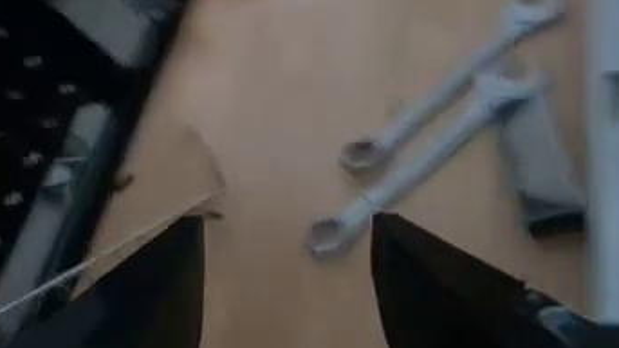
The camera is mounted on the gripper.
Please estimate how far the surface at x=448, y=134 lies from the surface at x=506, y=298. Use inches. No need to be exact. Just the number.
9
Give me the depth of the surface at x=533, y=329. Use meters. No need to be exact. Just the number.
0.07
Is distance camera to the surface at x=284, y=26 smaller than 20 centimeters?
no
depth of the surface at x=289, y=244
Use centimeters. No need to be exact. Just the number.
30
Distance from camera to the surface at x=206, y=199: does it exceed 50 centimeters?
no
